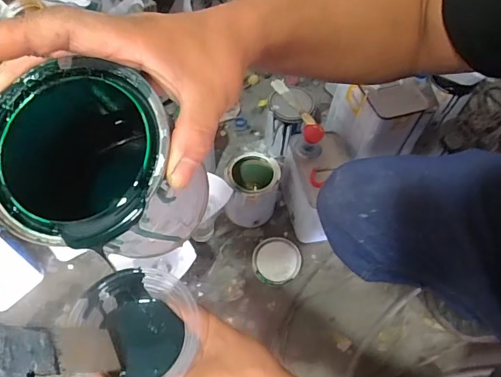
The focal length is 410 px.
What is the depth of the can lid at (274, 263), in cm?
82.8
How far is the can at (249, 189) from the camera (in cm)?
85.0
